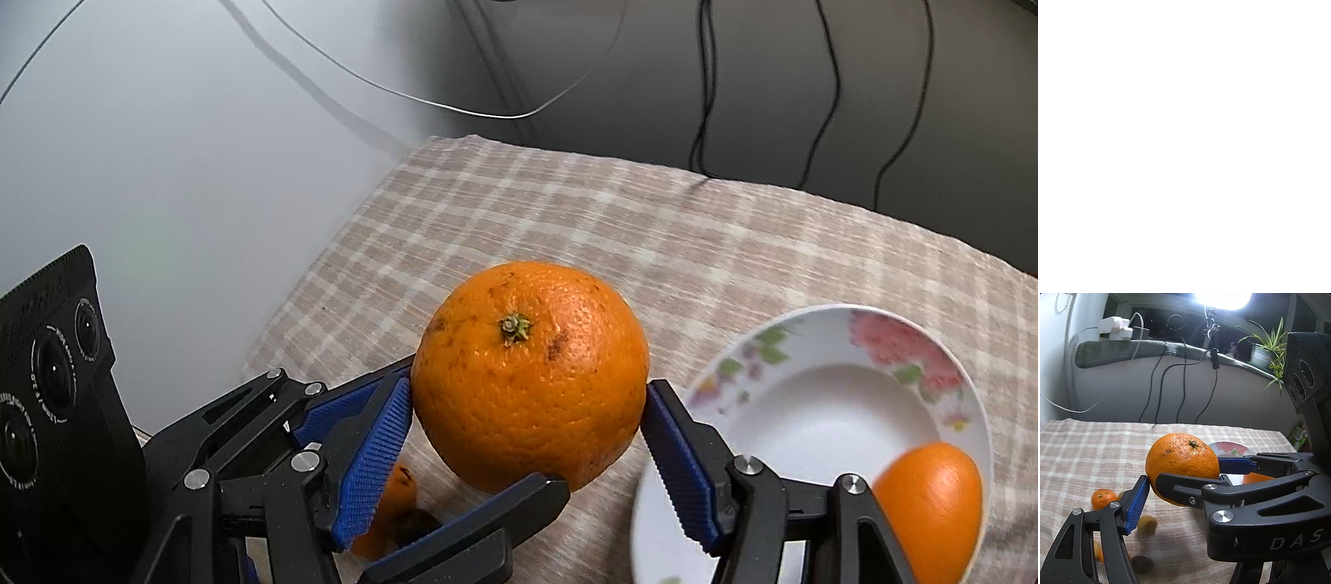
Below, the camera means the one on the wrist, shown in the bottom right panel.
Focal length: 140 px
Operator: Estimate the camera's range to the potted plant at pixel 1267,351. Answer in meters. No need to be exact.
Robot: Somewhere near 0.42m.
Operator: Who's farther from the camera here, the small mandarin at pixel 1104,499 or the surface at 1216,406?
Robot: That's the surface at 1216,406.
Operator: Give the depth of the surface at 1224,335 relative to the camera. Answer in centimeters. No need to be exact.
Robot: Depth: 51cm.
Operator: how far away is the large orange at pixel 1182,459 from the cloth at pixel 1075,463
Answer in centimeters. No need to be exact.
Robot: Looks like 22cm.
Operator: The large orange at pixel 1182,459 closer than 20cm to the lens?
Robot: Yes.
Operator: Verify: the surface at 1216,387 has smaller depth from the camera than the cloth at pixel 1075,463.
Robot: No.
